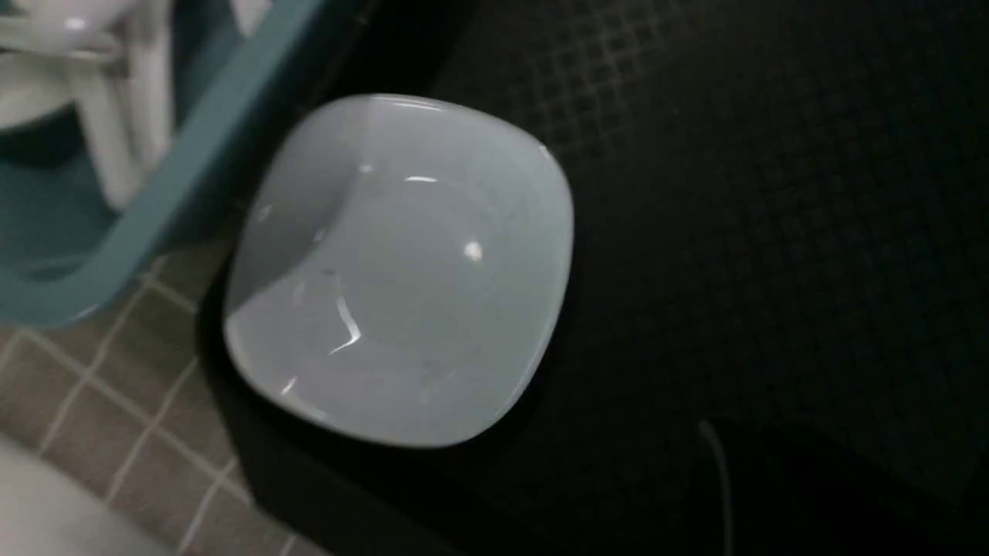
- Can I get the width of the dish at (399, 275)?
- roughly 0.13m
